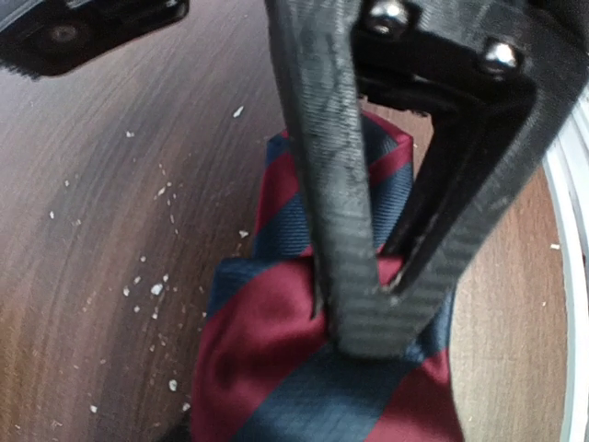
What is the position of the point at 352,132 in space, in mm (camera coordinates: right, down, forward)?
(7, -14, 43)

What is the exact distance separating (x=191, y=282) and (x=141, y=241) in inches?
1.34

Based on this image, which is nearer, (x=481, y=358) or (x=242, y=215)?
(x=481, y=358)

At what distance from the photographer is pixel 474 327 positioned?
10.7cm

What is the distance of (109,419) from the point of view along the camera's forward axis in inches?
3.68

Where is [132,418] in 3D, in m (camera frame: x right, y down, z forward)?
(-0.067, 0.074, 0.094)

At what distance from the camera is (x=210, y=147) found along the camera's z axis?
5.97 inches

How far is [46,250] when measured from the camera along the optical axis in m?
0.13

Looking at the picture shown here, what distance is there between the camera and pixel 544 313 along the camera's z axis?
106mm

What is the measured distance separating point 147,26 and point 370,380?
0.335ft

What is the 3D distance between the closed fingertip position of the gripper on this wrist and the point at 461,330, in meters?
0.07

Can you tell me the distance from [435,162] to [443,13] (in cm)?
3.6

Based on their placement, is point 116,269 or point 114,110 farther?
point 114,110

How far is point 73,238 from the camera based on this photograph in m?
0.13

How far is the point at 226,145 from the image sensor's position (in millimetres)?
151

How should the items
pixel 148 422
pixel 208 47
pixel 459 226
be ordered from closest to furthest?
pixel 459 226 < pixel 148 422 < pixel 208 47

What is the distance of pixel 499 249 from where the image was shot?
4.77 inches

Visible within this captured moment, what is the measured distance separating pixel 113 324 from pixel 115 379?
24mm

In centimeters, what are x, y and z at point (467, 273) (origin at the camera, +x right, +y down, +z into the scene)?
(6.9, 1.8, 11.7)

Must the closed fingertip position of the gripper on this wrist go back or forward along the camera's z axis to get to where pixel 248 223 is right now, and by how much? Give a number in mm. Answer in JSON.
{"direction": "forward", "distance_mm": 38}

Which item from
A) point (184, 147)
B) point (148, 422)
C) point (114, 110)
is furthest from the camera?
point (114, 110)

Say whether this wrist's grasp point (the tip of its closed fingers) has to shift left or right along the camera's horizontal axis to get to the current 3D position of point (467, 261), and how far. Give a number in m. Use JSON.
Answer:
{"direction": "right", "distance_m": 0.030}

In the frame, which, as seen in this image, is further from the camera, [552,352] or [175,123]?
[175,123]

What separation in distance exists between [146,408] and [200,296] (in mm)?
52

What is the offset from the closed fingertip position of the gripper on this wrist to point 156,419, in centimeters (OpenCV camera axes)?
(-5.7, 2.0, 0.2)

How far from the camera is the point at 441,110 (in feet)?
0.22
